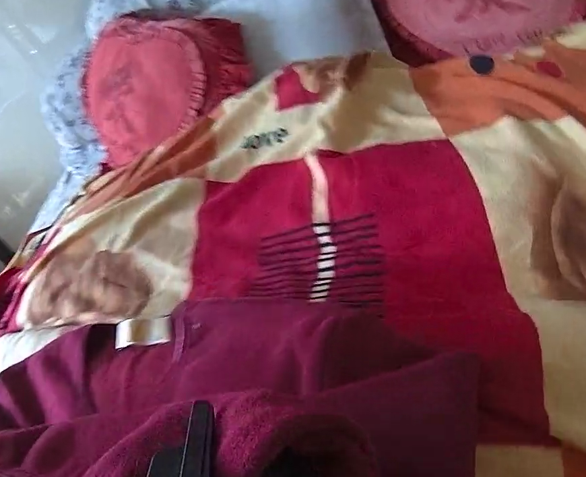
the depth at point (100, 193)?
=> 56 cm
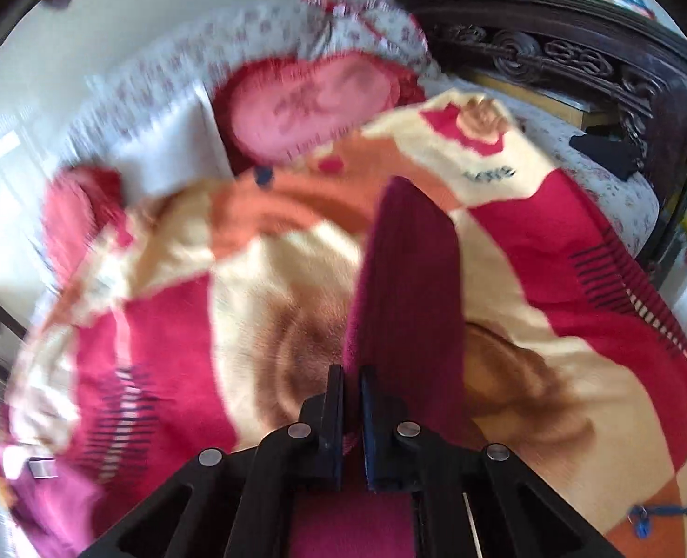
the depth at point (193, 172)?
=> 50 cm
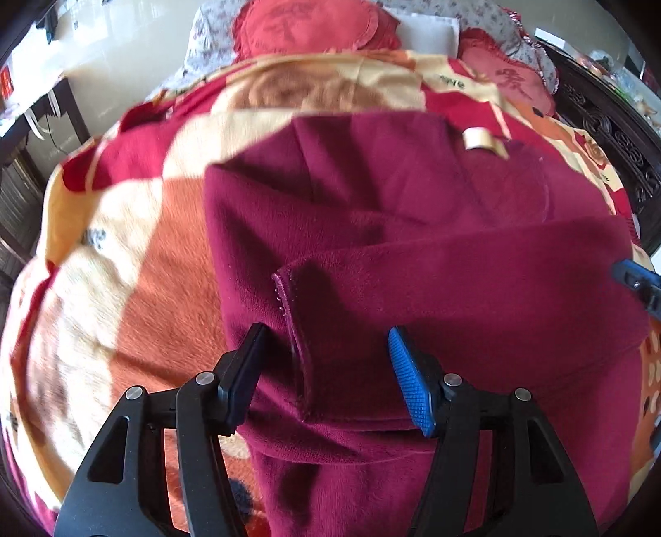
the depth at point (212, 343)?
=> 13 cm
